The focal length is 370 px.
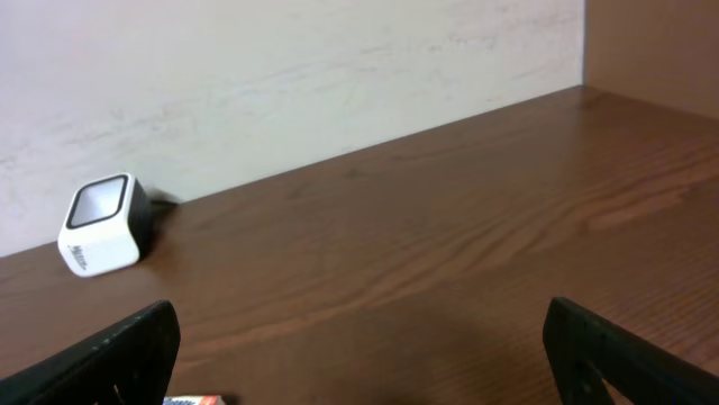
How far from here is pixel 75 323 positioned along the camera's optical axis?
0.39 meters

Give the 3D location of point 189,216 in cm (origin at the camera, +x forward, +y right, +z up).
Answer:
(54.6, -25.1, -2.3)

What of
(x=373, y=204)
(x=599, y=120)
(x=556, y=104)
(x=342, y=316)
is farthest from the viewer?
(x=556, y=104)

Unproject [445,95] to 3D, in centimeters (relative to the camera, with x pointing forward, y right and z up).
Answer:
(59.8, 14.7, 17.4)

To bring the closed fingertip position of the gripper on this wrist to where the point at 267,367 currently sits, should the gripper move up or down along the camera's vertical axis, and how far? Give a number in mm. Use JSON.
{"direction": "down", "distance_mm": 97}

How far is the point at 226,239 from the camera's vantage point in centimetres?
46.5

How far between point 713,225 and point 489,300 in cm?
20.3

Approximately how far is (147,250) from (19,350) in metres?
0.16

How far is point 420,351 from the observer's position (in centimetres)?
26.8

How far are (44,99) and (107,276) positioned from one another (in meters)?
0.26

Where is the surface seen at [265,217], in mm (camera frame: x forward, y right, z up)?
(490, -122, -22)

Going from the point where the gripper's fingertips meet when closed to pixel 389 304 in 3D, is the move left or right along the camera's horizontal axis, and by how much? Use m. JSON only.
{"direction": "right", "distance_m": 0.029}

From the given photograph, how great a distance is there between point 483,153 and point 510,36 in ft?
0.73

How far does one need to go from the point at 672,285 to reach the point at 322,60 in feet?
1.55

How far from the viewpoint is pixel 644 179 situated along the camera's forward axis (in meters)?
0.38

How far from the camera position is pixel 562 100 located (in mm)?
595

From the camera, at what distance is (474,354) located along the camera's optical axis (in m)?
0.26

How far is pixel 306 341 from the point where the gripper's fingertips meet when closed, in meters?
0.22

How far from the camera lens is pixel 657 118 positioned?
0.48 metres

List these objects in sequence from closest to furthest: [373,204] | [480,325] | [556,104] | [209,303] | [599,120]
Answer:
[480,325] < [209,303] < [373,204] < [599,120] < [556,104]

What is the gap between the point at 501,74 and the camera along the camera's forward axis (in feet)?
1.97

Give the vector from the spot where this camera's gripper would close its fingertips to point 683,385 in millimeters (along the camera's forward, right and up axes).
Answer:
(-37, 52, 6)

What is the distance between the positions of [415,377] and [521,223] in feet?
0.63

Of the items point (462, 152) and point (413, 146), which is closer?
point (462, 152)

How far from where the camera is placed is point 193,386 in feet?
0.94

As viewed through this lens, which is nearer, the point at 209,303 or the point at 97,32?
the point at 209,303
